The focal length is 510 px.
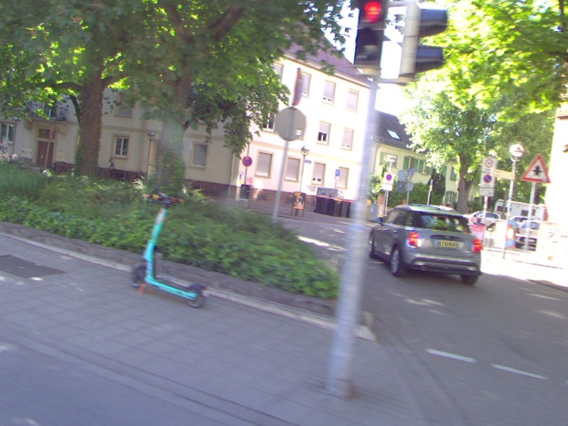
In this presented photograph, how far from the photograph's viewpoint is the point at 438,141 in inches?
1650

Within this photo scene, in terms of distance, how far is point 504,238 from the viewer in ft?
54.3

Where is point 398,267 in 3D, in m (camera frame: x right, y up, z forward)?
(2.31, -1.04, 10.13)

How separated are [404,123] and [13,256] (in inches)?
1715

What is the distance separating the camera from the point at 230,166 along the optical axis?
34027 millimetres

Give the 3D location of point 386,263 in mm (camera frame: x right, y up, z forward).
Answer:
(2468, -1169, 12112)

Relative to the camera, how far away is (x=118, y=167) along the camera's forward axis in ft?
124

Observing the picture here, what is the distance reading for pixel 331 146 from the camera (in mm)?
39081

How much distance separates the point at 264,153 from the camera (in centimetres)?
3512

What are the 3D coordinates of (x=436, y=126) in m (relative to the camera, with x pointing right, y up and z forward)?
(12.32, 6.73, 40.43)

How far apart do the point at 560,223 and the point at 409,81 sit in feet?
55.3

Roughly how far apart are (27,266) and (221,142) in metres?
28.1

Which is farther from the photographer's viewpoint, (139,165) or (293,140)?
(139,165)

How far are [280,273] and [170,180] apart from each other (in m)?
4.61

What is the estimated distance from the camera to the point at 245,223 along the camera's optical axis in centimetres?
926

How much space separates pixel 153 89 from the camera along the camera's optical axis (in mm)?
8324

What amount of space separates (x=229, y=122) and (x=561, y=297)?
20967 millimetres

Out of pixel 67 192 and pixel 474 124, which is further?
pixel 474 124

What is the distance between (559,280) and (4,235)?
40.2 ft

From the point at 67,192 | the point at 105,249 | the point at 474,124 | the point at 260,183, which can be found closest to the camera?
the point at 105,249

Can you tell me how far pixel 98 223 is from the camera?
27.5ft

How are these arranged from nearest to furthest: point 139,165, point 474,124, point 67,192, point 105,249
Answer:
point 105,249 → point 67,192 → point 139,165 → point 474,124
